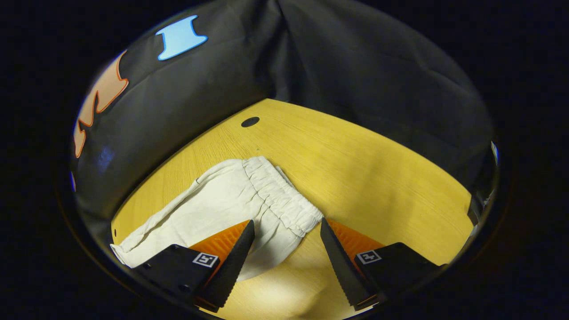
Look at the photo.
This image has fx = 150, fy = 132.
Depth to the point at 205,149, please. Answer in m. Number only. 0.318
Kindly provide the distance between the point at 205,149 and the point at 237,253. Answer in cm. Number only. 31.3
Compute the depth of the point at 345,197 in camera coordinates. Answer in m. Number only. 0.159
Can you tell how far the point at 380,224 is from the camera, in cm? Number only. 12.1
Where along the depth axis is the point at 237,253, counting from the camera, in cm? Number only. 8.1
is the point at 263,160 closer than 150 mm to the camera no
